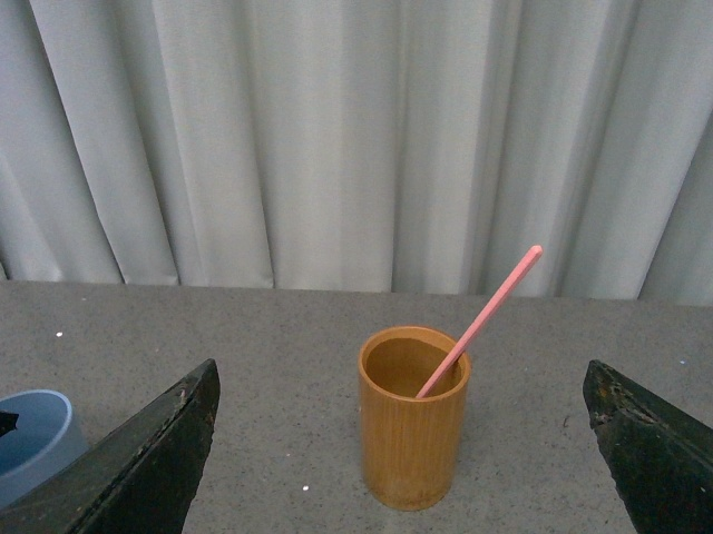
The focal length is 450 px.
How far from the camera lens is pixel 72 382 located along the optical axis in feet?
1.598

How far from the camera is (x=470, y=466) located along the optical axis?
0.396 metres

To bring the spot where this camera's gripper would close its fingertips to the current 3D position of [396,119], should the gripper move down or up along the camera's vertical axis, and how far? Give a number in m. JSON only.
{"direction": "up", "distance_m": 0.206}

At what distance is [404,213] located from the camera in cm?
61.3

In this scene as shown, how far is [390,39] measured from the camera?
48.1 cm

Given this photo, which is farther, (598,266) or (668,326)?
(598,266)

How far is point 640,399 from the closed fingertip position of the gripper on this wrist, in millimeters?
49

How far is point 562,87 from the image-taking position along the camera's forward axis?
0.513 meters

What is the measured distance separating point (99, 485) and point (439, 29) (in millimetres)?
532

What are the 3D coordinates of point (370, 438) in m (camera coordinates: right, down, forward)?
(0.010, 0.127, 0.336)

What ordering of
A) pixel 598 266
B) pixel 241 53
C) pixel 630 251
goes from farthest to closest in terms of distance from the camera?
pixel 598 266 → pixel 630 251 → pixel 241 53

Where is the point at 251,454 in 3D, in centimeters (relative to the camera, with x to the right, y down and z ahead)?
(-9.7, 16.8, 40.7)

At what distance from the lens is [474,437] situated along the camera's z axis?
423mm

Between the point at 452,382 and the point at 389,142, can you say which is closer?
the point at 452,382

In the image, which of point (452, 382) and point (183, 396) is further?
point (452, 382)

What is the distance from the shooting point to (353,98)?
0.500 m

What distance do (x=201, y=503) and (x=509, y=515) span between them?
254 millimetres

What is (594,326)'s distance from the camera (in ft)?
1.874

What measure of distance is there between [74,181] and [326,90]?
1.156ft

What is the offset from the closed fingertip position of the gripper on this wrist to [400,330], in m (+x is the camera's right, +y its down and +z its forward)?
(0.028, 0.025, 0.262)

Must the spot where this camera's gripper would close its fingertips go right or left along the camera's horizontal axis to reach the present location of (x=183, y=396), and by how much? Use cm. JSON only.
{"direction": "left", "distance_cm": 4.1}

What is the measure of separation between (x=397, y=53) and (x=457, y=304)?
32.9 cm

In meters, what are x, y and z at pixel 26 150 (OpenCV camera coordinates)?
(-0.415, -0.153, 0.551)

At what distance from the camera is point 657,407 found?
0.265 feet

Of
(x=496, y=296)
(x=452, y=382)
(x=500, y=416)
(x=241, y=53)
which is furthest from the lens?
(x=241, y=53)

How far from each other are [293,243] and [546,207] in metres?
0.345

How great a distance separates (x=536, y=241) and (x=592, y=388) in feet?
1.815
